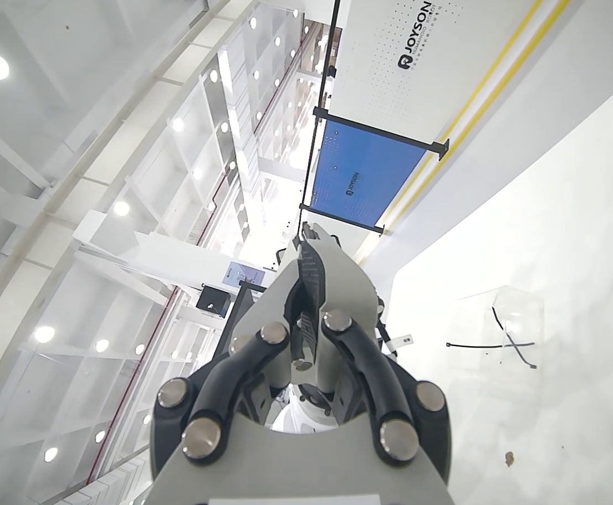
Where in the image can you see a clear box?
(519, 307)

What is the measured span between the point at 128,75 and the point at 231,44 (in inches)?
63.35

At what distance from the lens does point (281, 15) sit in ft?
16.756

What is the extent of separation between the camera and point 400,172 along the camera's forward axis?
2.462 meters

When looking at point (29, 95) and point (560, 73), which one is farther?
point (29, 95)

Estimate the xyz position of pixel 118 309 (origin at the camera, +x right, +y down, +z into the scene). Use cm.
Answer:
(-237.6, 74.0, 336.0)

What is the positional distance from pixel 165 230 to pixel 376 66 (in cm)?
348.4

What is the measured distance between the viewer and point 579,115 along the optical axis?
931 mm

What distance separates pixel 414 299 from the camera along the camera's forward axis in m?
0.599

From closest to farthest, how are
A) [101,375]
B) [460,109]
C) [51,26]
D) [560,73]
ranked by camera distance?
[560,73] < [460,109] < [51,26] < [101,375]

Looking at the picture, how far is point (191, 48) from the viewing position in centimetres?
323.5

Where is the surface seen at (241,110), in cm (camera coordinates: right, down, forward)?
(-115.0, -237.3, 448.3)

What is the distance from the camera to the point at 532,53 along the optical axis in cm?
131.3

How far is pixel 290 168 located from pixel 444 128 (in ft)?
12.316

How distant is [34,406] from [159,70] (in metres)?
3.828

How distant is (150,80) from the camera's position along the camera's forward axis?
9.801ft

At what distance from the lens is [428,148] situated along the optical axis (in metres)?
2.041

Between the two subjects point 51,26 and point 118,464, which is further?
point 118,464
